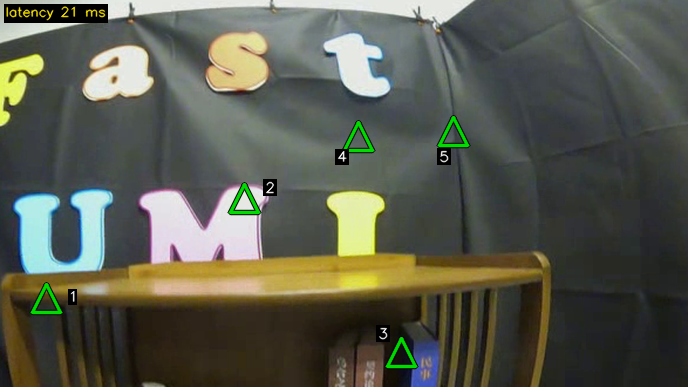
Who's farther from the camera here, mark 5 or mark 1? It's mark 5.
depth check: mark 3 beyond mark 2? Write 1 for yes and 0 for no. 0
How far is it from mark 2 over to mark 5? Somewhere around 0.684m.
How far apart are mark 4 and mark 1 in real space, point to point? Around 0.930m, point to point.
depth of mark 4 The depth is 1.085m.
